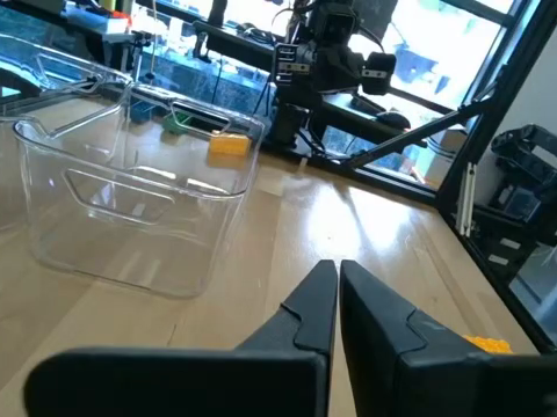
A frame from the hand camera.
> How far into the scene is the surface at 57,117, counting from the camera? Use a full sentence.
From the lens, the surface at 57,117 is about 57.1 cm away.
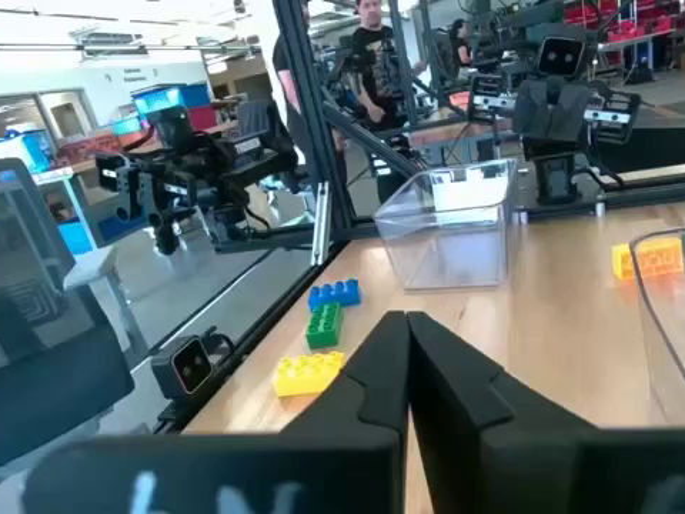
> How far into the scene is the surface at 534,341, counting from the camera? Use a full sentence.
From the lens, the surface at 534,341 is about 40.6 cm away.
